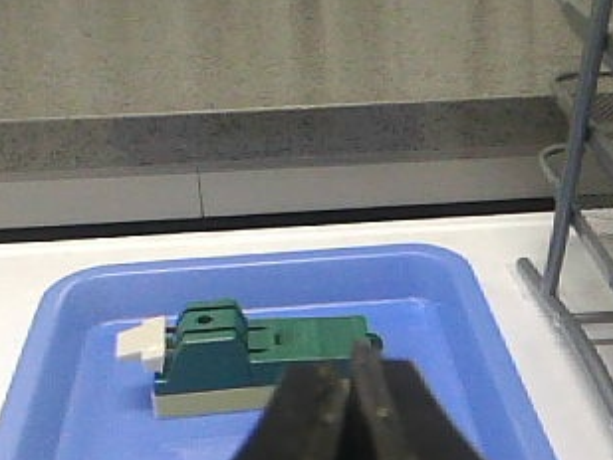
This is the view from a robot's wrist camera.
Report the depth value at the green block located at (256,353). Use a full sentence.
Seen from the camera, the green block located at (256,353) lies at a depth of 0.523 metres.
Which sits further from the lens, point (248,375) or point (241,159)? Use a full sentence.
Out of point (241,159) and point (248,375), the one further from the camera is point (241,159).
What depth does the camera see point (302,320) at? Tell me briefly.
Measured from the camera, point (302,320) is 0.549 metres away.
how far between the green block located at (256,353) and point (550,159)
Use a full sentence.
The vector from the green block located at (256,353) to point (550,159) has a length of 0.248 metres.
Of point (141,100) and point (84,415), which is a longer way from the camera? Use a full sentence.
Measured from the camera, the farther of point (141,100) and point (84,415) is point (141,100).
Say the depth of point (510,415). Use a full sentence.
The estimated depth of point (510,415) from the camera is 0.472 metres.
In this picture, how far from the camera is point (550,159)? Tell me briefly.
Point (550,159) has a depth from the camera of 0.638 metres.
